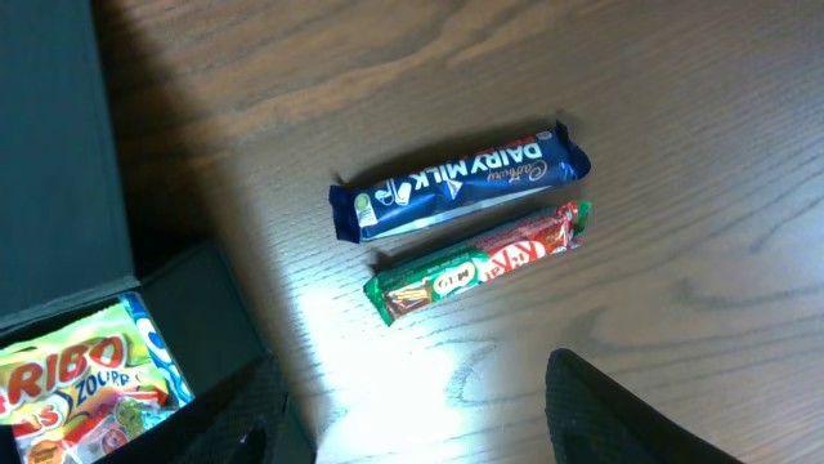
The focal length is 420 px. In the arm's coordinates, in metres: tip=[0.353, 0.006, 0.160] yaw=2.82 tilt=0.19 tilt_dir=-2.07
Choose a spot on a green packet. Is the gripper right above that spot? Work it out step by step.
Green packet: at (442, 275)
Going straight down, the gripper lands at: (401, 229)
Offset right in the picture ≈ 0.025 m
Offset up in the picture ≈ -0.028 m
Picture right, in the arm's axes = (cos(yaw), sin(yaw)) = (cos(2.82), sin(2.82)) = (-0.949, 0.316)
Picture up, in the arm's axes = (-sin(yaw), cos(yaw)) = (-0.316, -0.949)
Move = offset right × picture right + offset up × picture up = 0.025 × (-0.949, 0.316) + (-0.028) × (-0.316, -0.949) = (-0.015, 0.034) m
Target = tip + move = (0.353, 0.006) + (-0.015, 0.034) = (0.338, 0.040) m
Distance to move = √((-0.015)² + 0.034²) = 0.037 m
Lined up (within 0.02 m)? 0.037 ≥ 0.02, so no
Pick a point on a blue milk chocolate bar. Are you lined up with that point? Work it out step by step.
Blue milk chocolate bar: at (416, 200)
Going straight down, the gripper lands at: (401, 229)
Offset right in the picture ≈ 0.009 m
Offset up in the picture ≈ 0.018 m
Picture right, in the arm's axes = (cos(yaw), sin(yaw)) = (cos(2.82), sin(2.82)) = (-0.949, 0.316)
Picture up, in the arm's axes = (-sin(yaw), cos(yaw)) = (-0.316, -0.949)
Move = offset right × picture right + offset up × picture up = 0.009 × (-0.949, 0.316) + 0.018 × (-0.316, -0.949) = (-0.014, -0.014) m
Target = tip + move = (0.353, 0.006) + (-0.014, -0.014) = (0.339, -0.008) m
Distance to move = √((-0.014)² + (-0.014)²) = 0.01980 m
Lined up (within 0.02 m)? 0.01980 < 0.02, so yes
